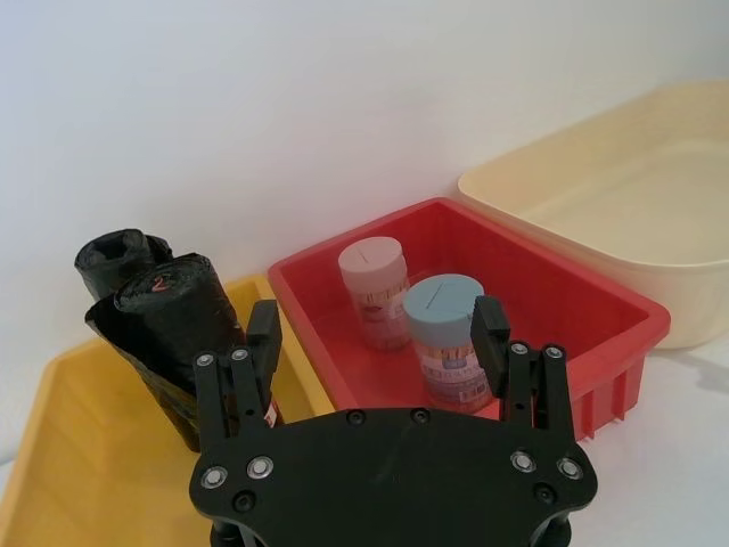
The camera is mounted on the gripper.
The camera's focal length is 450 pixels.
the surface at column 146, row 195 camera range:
33.1 cm
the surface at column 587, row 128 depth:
52.5 cm
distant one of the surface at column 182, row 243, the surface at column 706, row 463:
the surface at column 182, row 243
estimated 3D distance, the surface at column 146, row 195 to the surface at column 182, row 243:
4.5 cm
